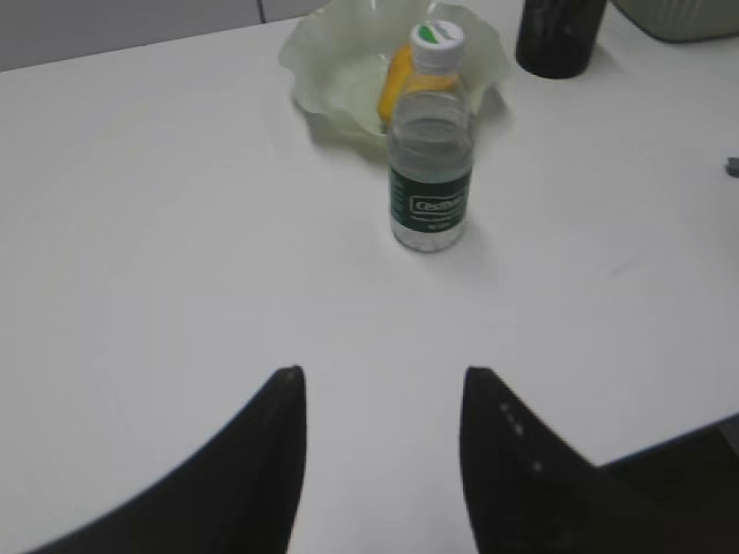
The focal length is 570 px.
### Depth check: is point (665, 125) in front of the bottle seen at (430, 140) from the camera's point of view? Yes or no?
no

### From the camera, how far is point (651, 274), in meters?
0.431m

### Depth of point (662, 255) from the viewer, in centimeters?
44.2cm

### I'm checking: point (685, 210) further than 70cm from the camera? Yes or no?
no

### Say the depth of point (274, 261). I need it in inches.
17.5in

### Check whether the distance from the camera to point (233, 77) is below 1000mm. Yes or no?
yes

